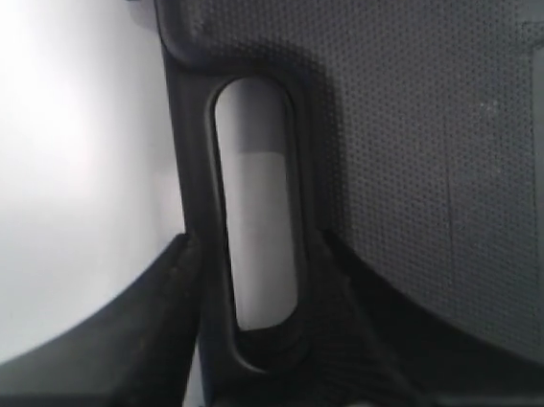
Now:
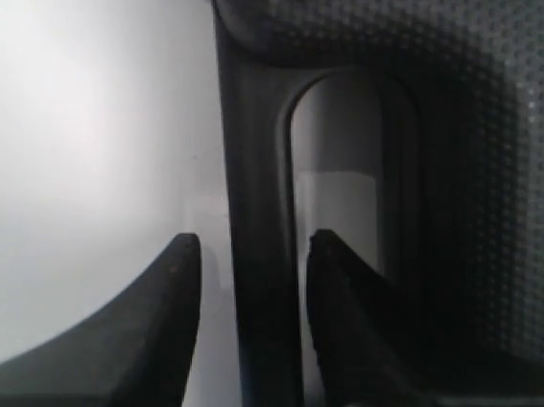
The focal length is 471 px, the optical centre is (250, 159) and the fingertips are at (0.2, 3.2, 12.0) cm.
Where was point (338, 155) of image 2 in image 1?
[256, 138]
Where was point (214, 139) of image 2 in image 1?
[166, 132]
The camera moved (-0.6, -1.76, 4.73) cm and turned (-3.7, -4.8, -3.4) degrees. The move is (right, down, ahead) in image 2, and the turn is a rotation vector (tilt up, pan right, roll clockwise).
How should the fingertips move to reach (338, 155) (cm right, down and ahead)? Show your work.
Same point in image 1: (256, 138)
Lens distortion: small
Without the rotation = (256, 138) rotated by (3.7, 4.8, 3.4) degrees = (298, 109)
Disparity in y = 109 - 155 = -46 px
Pixels from centre = 109 - 159 = -50 px
Depth = (focal length * move down - pixels from centre * move ahead) / disparity = (471 * (-1.76) - (-50) * 4.73) / (-46) = (-828.96 - (-236.5)) / (-46) = -592.46 / (-46) = 12.9 cm
Right of the camera = (x - centre x) * depth / focal length = (338 - 250) * 12.9 / 471 = 2.4 cm
Down from the camera = (y - centre y) * depth / focal length = (155 - 159) * 12.9 / 471 = -0.1 cm
Offset = (right, down, depth) - fingertips = (2.4, -0.1, 12.9) - (0.2, 3.2, 12.0) = (2.2, -3.3, 0.9) cm
Is that point where the fingertips would close? no
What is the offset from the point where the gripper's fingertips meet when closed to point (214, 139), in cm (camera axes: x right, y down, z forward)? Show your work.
Same point in image 1: (166, 132)
Lens distortion: small
Without the rotation = (166, 132) rotated by (3.7, 4.8, 3.4) degrees = (208, 98)
Disparity in y = 98 - 139 = -41 px
Pixels from centre = 98 - 159 = -61 px
Depth = (focal length * move down - pixels from centre * move ahead) / disparity = (471 * (-1.76) - (-61) * 4.73) / (-41) = (-828.96 - (-288.53)) / (-41) = -540.43 / (-41) = 13.2 cm
Right of the camera = (x - centre x) * depth / focal length = (214 - 250) * 13.2 / 471 = -1.0 cm
Down from the camera = (y - centre y) * depth / focal length = (139 - 159) * 13.2 / 471 = -0.6 cm
Offset = (right, down, depth) - fingertips = (-1.0, -0.6, 13.2) - (0.2, 3.2, 12.0) = (-1.2, -3.8, 1.2) cm
Is that point where the fingertips would close? no
